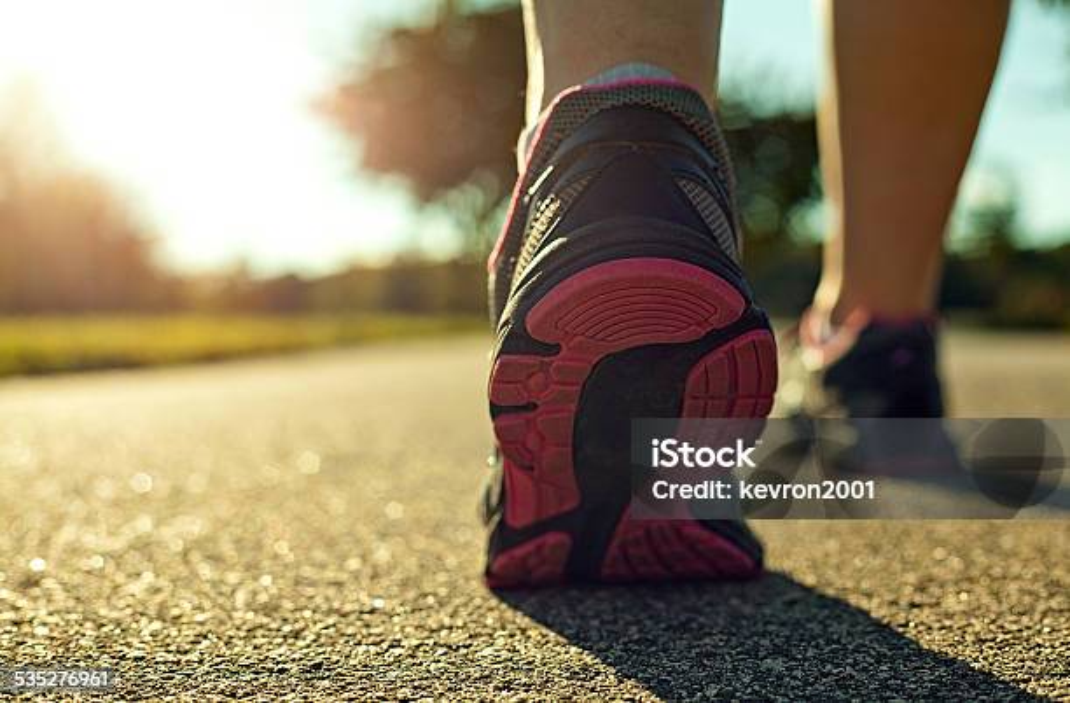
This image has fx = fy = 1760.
Q1. How much jaw opening does the running shoe at (616, 336) require?
A1. 9.9 centimetres

